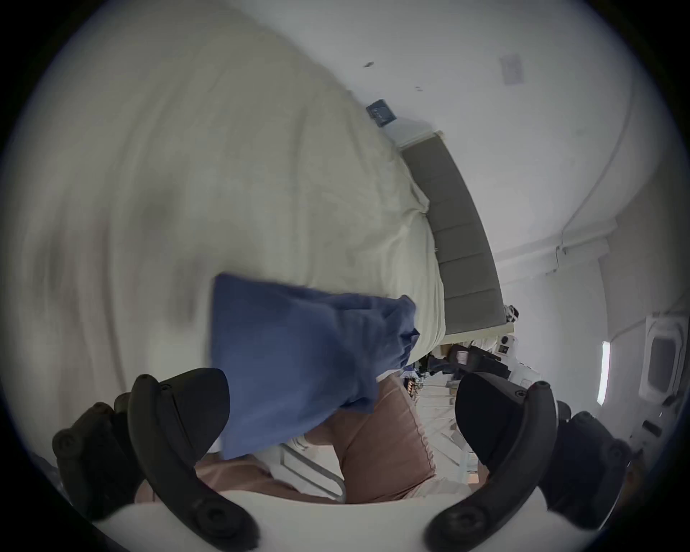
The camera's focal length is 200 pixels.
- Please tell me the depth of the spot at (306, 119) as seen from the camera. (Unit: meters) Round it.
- 0.34 meters
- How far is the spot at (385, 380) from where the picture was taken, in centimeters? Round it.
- 44 centimeters
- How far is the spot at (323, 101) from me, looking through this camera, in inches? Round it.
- 17 inches
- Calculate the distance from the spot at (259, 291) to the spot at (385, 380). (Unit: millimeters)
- 388 millimeters
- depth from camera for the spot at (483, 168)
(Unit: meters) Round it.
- 1.36 meters
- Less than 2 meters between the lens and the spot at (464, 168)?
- yes
